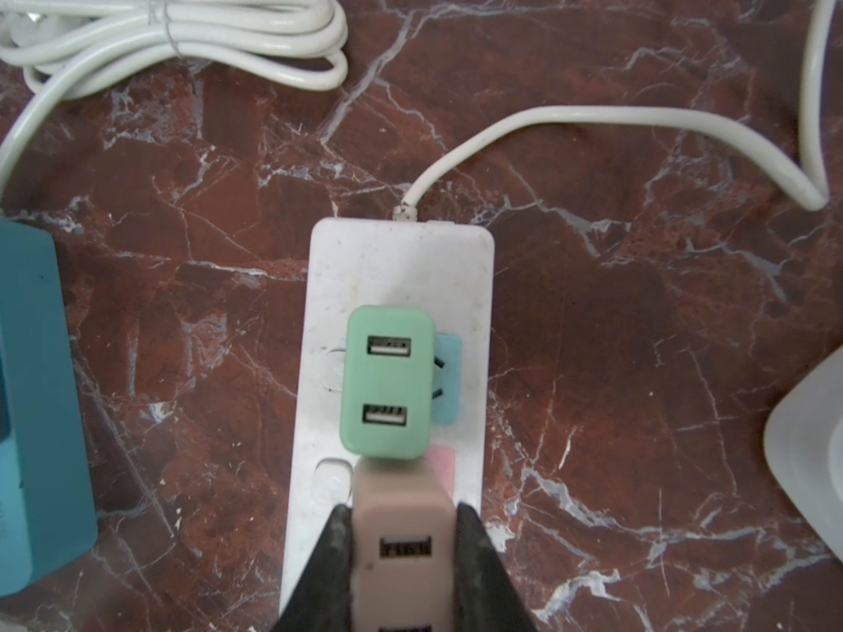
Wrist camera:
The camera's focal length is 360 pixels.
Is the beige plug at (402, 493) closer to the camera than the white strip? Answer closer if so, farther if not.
closer
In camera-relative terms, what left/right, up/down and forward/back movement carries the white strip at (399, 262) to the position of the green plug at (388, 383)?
left: 0.3 cm, down: 3.9 cm and back: 4.8 cm
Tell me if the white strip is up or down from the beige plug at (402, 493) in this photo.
up
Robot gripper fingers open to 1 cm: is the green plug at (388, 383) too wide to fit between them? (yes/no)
yes
